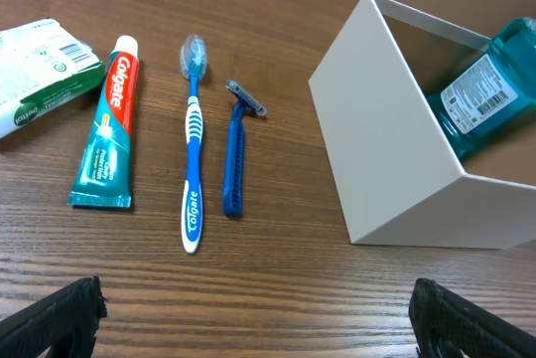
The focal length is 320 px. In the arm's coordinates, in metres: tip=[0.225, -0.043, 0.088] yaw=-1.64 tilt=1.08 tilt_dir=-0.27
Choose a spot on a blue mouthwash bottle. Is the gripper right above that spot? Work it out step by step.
Blue mouthwash bottle: pixel (522, 71)
Spot straight below the gripper: (189, 339)
Error right in the picture ≈ 0.244 m
Error up in the picture ≈ 0.209 m
Picture right, in the arm's axes = (cos(yaw), sin(yaw)) = (cos(-1.64), sin(-1.64)) = (-0.069, -0.998)
Picture up, in the arm's axes = (-sin(yaw), cos(yaw)) = (0.998, -0.069)
Move = error right × picture right + error up × picture up = 0.244 × (-0.069, -0.998) + 0.209 × (0.998, -0.069) = (0.192, -0.258) m
Goal = tip + move = (0.225, -0.043) + (0.192, -0.258) = (0.417, -0.301) m
Length of the move = √(0.192² + (-0.258)²) = 0.322 m
Lined up (within 0.02 m)? 0.322 ≥ 0.02, so no
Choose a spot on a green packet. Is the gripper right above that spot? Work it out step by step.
Green packet: pixel (15, 74)
Spot straight below the gripper: (189, 339)
Error right in the picture ≈ -0.126 m
Error up in the picture ≈ 0.133 m
Picture right, in the arm's axes = (cos(yaw), sin(yaw)) = (cos(-1.64), sin(-1.64)) = (-0.069, -0.998)
Picture up, in the arm's axes = (-sin(yaw), cos(yaw)) = (0.998, -0.069)
Move = error right × picture right + error up × picture up = -0.126 × (-0.069, -0.998) + 0.133 × (0.998, -0.069) = (0.141, 0.117) m
Goal = tip + move = (0.225, -0.043) + (0.141, 0.117) = (0.366, 0.074) m
Length of the move = √(0.141² + 0.117²) = 0.183 m
Lined up (within 0.02 m)? 0.183 ≥ 0.02, so no
